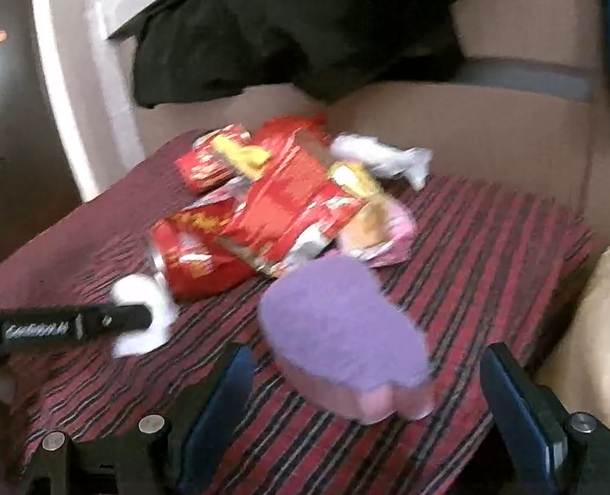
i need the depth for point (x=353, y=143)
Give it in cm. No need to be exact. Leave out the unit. 31
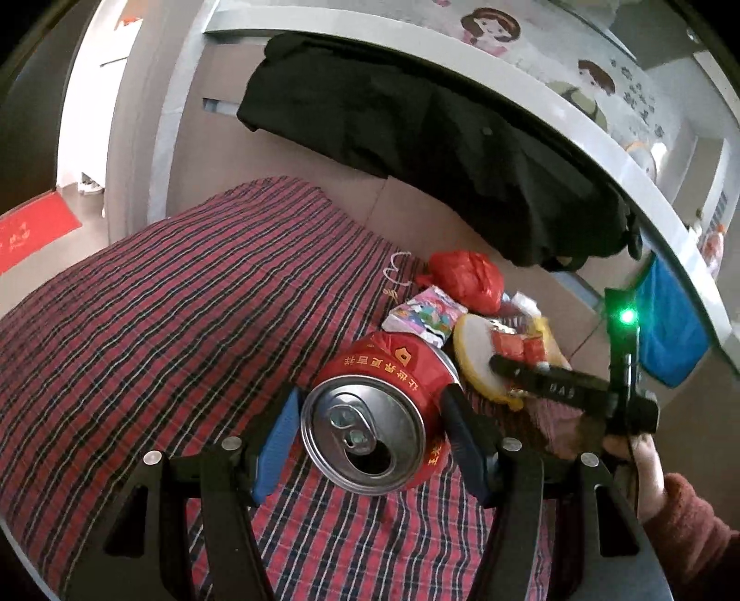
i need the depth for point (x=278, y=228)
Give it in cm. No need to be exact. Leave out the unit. 32
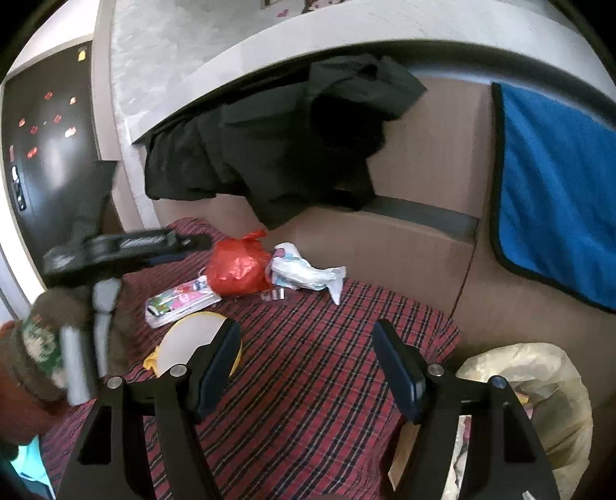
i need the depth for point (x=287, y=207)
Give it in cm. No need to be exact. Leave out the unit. 26
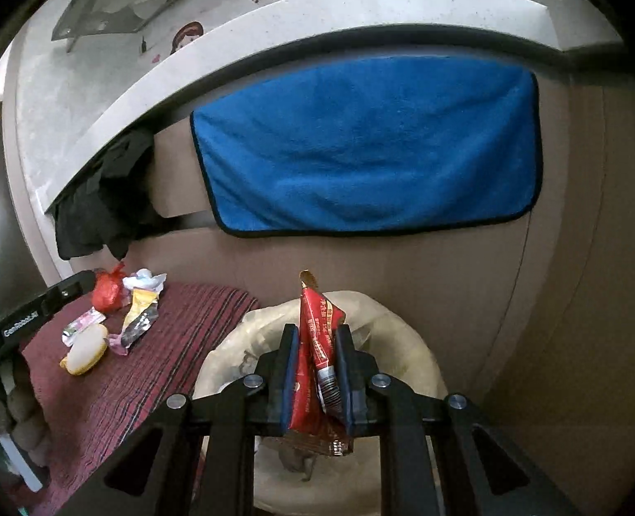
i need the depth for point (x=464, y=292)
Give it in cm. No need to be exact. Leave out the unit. 26
